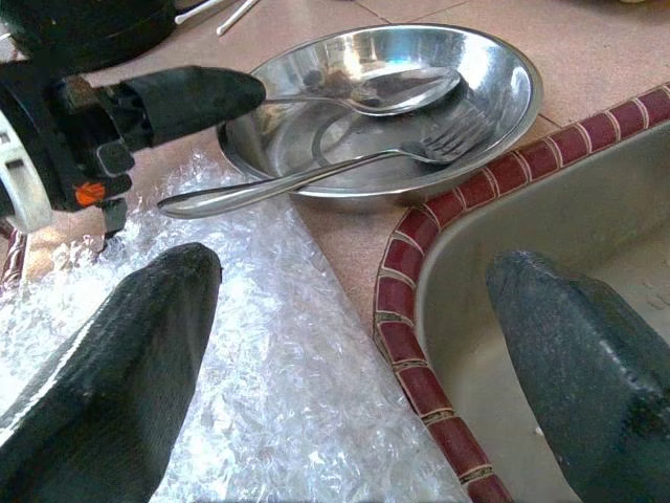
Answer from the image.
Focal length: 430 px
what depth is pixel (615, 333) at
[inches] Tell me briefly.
Estimated at 2.5 in.
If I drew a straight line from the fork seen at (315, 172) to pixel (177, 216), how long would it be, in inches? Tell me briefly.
approx 2.5 in
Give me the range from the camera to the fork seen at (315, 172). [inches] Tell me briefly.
Estimated at 7.4 in.
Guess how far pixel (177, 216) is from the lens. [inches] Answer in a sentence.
Pixel (177, 216) sits about 6.2 in away.
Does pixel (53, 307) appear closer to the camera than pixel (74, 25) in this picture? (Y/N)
Y
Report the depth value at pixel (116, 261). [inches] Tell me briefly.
About 6.8 in from the camera.
